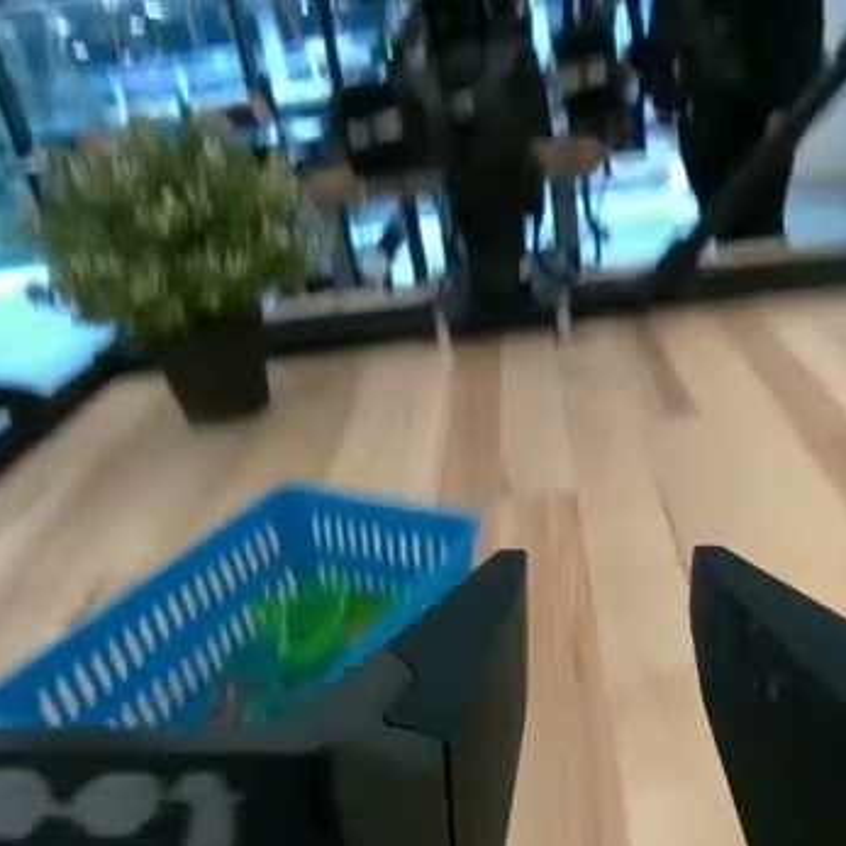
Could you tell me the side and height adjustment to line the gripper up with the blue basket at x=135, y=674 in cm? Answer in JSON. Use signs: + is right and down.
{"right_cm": -17.1, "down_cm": 13.3}

